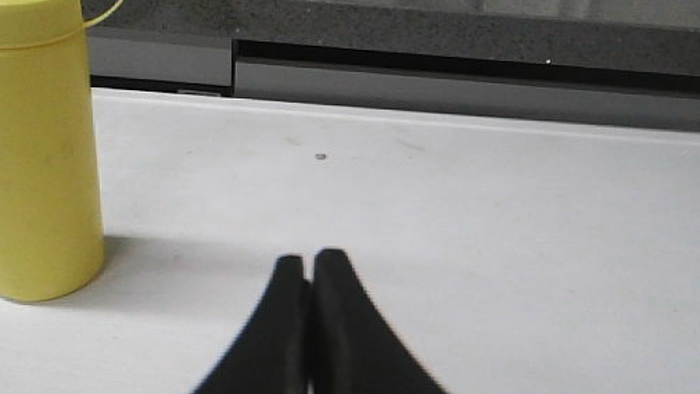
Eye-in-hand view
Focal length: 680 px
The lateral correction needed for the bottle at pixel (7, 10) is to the left.
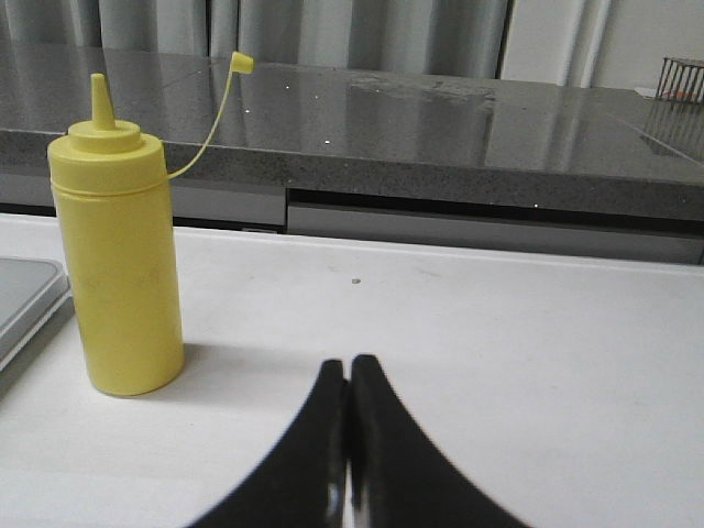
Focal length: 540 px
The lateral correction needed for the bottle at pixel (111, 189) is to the left.
